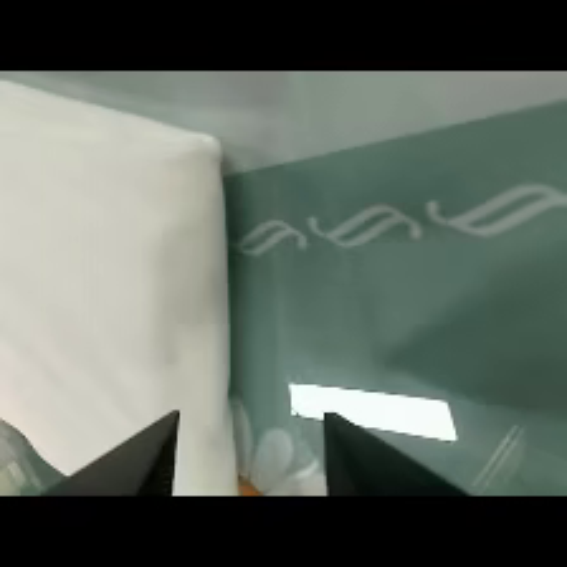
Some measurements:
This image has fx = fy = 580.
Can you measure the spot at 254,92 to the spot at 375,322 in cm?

7.1

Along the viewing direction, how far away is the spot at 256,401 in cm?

21.8

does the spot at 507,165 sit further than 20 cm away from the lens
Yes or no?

No

